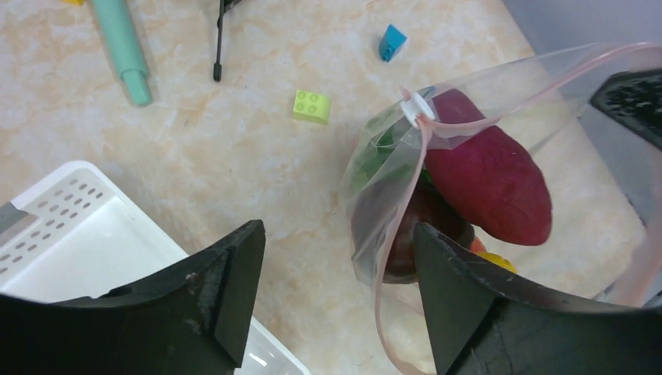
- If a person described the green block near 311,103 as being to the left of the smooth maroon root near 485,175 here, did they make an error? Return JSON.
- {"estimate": "no"}
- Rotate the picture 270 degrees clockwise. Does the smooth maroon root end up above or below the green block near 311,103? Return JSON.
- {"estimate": "above"}
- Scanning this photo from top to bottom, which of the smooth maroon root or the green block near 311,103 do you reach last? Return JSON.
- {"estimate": "the smooth maroon root"}
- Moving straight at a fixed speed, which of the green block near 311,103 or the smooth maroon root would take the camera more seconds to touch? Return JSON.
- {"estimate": "the green block"}
